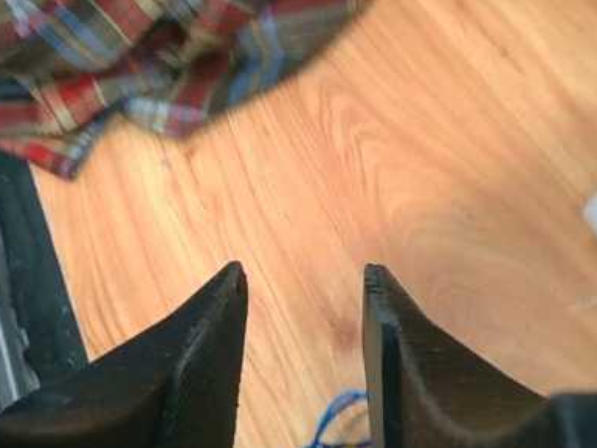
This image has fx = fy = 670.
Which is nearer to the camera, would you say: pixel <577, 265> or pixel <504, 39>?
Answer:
pixel <577, 265>
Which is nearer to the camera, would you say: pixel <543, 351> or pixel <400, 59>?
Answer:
pixel <543, 351>
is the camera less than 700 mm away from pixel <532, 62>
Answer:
Yes
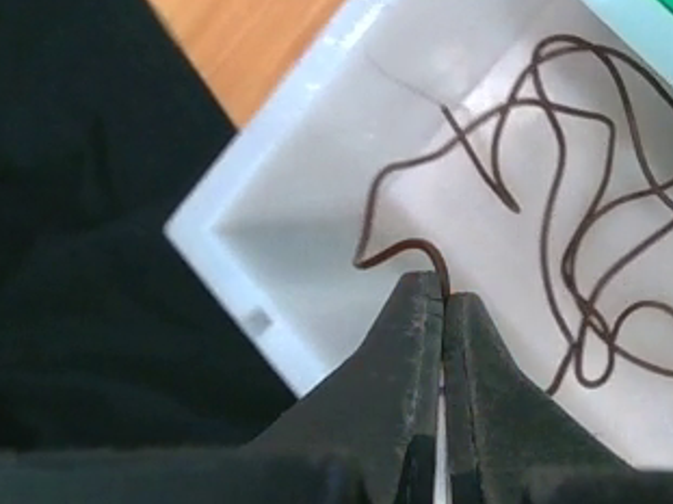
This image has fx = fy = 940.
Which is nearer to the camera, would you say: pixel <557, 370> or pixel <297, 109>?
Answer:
pixel <297, 109>
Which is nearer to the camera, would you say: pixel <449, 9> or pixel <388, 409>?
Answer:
pixel <388, 409>
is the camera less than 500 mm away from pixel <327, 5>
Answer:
Yes
